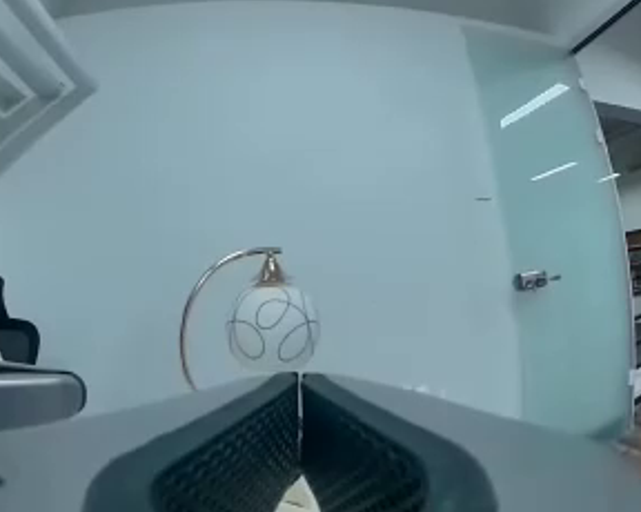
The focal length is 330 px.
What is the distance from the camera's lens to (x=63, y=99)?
3.960ft

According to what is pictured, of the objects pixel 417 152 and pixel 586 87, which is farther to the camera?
pixel 586 87

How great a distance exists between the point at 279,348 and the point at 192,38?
1.54 metres

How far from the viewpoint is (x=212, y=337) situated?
1.22 meters

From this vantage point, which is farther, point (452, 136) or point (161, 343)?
point (452, 136)

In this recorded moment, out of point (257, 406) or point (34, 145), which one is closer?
point (257, 406)

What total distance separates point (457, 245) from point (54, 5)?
2.50 metres

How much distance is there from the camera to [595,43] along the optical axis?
5.139ft

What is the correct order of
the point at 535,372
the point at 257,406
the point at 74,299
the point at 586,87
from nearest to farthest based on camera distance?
the point at 257,406
the point at 74,299
the point at 535,372
the point at 586,87

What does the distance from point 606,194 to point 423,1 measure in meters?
1.57

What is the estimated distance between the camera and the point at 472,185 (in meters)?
1.43

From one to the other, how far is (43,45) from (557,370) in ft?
8.45

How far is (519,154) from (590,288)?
76.3 centimetres

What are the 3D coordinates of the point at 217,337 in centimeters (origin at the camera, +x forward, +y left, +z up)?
(122.4, 38.2, -30.8)

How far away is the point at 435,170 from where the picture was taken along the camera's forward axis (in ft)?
4.61

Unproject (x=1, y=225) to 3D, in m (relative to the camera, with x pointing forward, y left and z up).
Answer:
(1.134, 1.403, 0.086)

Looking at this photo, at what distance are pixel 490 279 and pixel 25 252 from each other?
6.542ft

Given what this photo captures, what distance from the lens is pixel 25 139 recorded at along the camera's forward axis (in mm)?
1172

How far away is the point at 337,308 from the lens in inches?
50.83

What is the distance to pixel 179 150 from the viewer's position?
1.26 metres

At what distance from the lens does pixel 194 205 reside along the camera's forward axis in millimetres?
1253

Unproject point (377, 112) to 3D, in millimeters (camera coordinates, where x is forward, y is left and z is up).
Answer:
(1392, -257, 630)

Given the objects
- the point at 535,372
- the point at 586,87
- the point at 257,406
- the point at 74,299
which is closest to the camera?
the point at 257,406
